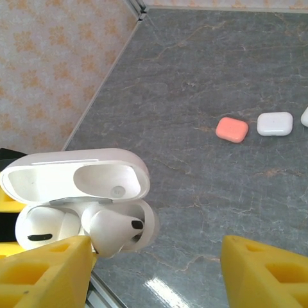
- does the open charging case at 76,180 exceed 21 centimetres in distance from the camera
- No
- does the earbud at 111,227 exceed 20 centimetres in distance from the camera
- No
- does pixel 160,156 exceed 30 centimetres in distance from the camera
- Yes
